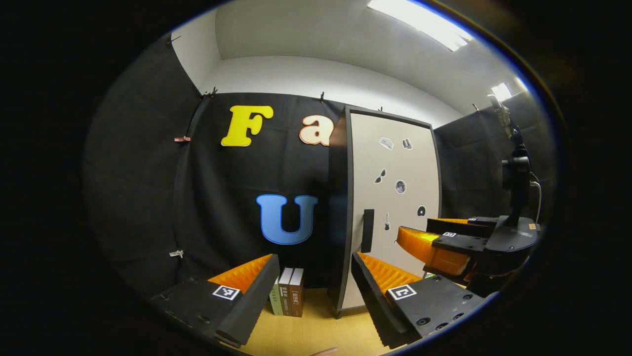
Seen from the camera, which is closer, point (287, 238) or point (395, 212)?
point (395, 212)

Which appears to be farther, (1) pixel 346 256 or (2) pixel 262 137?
(2) pixel 262 137

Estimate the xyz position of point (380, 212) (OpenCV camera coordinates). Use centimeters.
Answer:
(20.4, 11.2, 44.7)

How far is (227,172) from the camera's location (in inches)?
29.33

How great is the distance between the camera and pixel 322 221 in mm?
838

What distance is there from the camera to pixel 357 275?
0.12 m

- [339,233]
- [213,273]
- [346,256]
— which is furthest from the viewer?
[213,273]

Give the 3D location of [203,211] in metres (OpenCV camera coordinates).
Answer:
(-0.590, 0.189, 0.679)

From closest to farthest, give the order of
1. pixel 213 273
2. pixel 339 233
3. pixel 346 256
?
1. pixel 346 256
2. pixel 339 233
3. pixel 213 273

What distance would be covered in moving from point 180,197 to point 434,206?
1.18m

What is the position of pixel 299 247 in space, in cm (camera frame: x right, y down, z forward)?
(-7.8, 41.9, 78.7)

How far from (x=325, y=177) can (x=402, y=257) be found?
0.61 m

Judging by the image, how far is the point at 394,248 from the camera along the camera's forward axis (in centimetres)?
43.6

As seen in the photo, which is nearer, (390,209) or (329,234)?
(390,209)

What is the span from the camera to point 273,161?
827 millimetres

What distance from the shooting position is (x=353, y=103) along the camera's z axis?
1.09 m

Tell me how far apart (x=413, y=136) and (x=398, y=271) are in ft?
1.83

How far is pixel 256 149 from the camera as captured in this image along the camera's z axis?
2.645 ft

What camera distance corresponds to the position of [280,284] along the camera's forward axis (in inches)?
17.29

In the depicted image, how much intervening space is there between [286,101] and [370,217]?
0.93m

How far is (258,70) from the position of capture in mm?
971

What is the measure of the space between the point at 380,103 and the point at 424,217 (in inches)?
51.53

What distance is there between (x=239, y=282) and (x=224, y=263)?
862 millimetres
